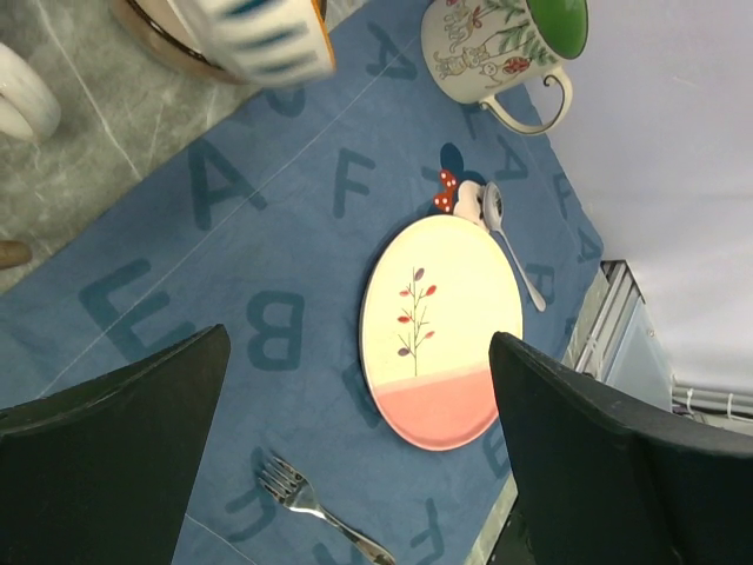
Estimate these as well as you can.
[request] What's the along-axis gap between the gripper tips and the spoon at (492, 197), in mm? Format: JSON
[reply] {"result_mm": 283}
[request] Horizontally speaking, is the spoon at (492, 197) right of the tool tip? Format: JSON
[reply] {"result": true}
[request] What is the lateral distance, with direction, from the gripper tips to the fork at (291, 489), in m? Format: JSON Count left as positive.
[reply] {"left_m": 0.053}
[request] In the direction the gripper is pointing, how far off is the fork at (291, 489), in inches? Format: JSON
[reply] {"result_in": 0.5}
